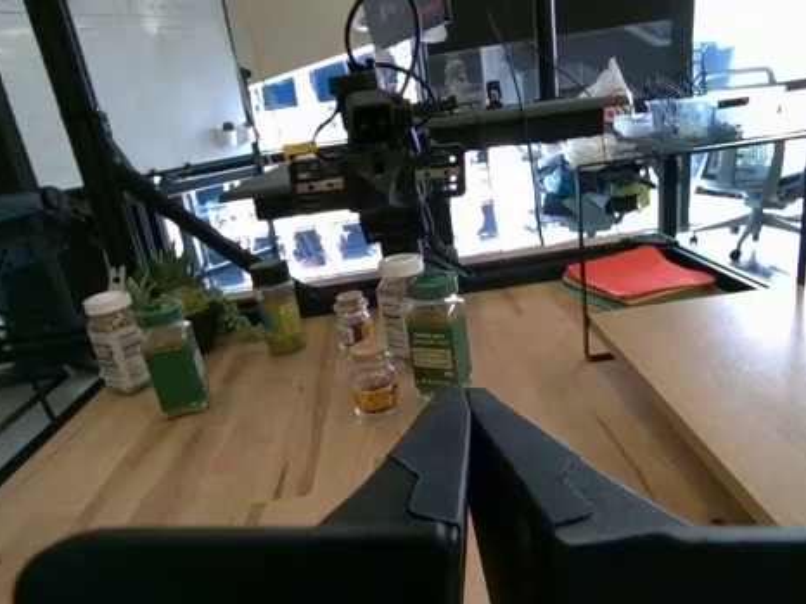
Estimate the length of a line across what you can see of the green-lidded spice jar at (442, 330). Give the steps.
True size ≈ 5.1 cm
Edges: (409, 334), (466, 328)
Apparent size = √((466 - 409)² + (334 - 328)²) = 57 px
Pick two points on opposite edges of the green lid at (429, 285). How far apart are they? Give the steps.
True size ≈ 4.3 cm
Edges: (409, 285), (457, 285)
Apparent size = 457 - 409 = 48 px
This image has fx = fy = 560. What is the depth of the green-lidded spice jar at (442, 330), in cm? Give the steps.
Distance = focal length · true size / apparent size = 560 · 5.1 / 57 = 50.1 cm
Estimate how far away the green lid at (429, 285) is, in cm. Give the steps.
Distance = focal length · true size / apparent size = 560 · 4.3 / 48 = 50.2 cm
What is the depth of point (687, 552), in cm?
3.5
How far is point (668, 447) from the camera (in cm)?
39.1
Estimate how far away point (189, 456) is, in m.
0.47
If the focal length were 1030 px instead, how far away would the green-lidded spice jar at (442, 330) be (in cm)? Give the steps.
Distance = focal length · true size / apparent size = 1030 · 5.1 / 57 = 92.2 cm
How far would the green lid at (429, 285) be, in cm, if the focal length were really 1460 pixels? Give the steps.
Distance = focal length · true size / apparent size = 1460 · 4.3 / 48 = 130.8 cm
